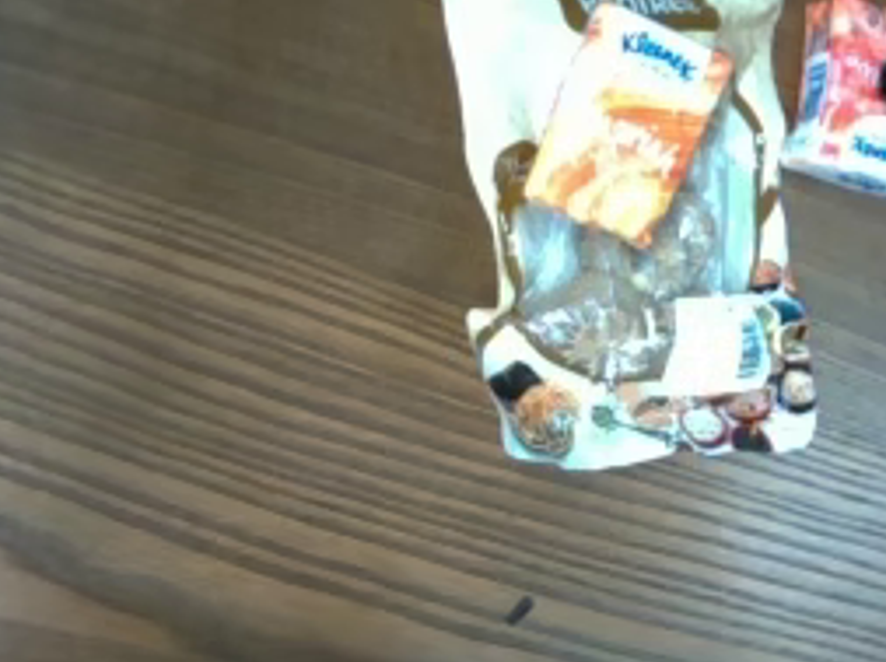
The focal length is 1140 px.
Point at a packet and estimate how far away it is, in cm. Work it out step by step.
Location: (642, 334)
Opposite edges: (474, 179), (774, 151)
Apparent span = √((774 - 474)² + (179 - 151)²) = 301 px
Actual span ≈ 12.4 cm
Depth = focal length × actual span / apparent span = 1140 × 12.4 / 301 = 47.0 cm
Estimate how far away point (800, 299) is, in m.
0.484
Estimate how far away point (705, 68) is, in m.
0.399
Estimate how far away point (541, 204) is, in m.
0.426
